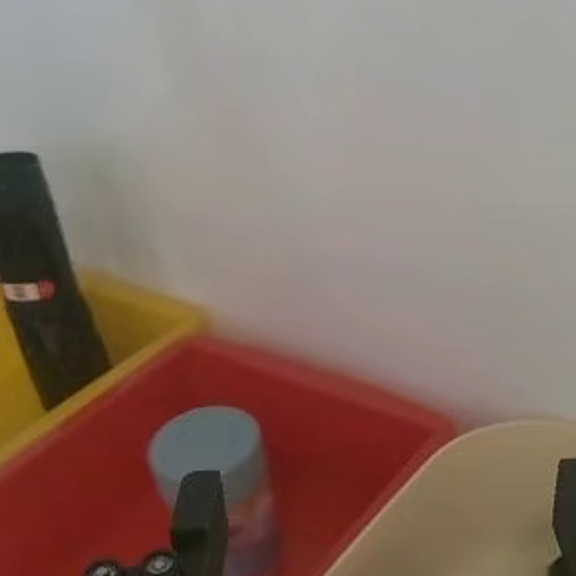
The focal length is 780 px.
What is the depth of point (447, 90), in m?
0.31
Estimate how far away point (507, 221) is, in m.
0.32
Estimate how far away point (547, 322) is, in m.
0.33
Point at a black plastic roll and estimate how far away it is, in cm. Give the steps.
Position in the image: (4, 189)
Opposite edges: (0, 288), (70, 262)
Apparent size = sqrt((70 - 0)**2 + (288 - 262)**2) = 75 px
Actual size ~ 4.1 cm
Depth = focal length * actual size / apparent size = 780 * 4.1 / 75 = 42.6 cm
